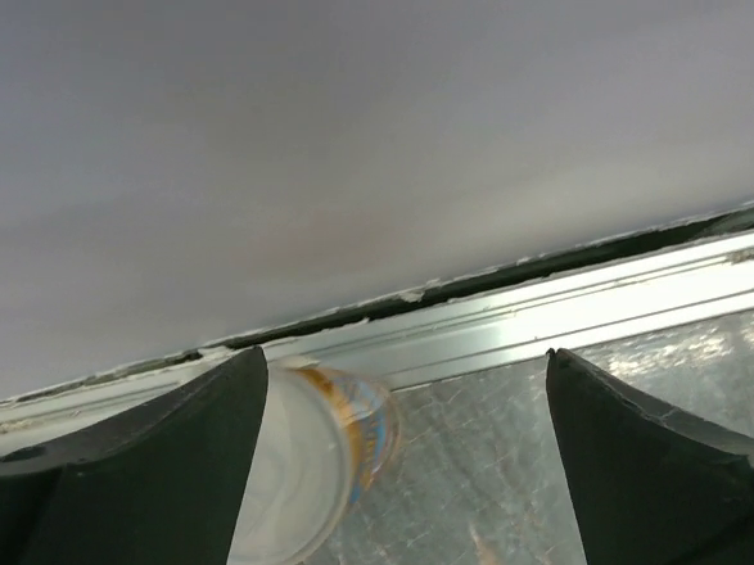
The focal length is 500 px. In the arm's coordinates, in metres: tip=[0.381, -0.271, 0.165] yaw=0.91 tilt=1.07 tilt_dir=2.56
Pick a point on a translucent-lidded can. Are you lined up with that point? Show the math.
Translucent-lidded can: at (329, 433)
Where the gripper would land if lowered vertically: (445, 382)
Error right in the picture ≈ -0.026 m
Error up in the picture ≈ -0.020 m
Picture right, in the arm's axes = (cos(yaw), sin(yaw)) = (cos(0.91), sin(0.91)) = (0.614, 0.790)
Picture up, in the arm's axes = (-sin(yaw), cos(yaw)) = (-0.790, 0.614)
Move = error right × picture right + error up × picture up = -0.026 × (0.614, 0.790) + (-0.020) × (-0.790, 0.614) = (0.000, -0.033) m
Target = tip + move = (0.381, -0.271) + (0.000, -0.033) = (0.381, -0.304) m
Length of the move = √(0.000² + (-0.033)²) = 0.033 m
Lined up (within 0.02 m)? 0.033 ≥ 0.02, so no
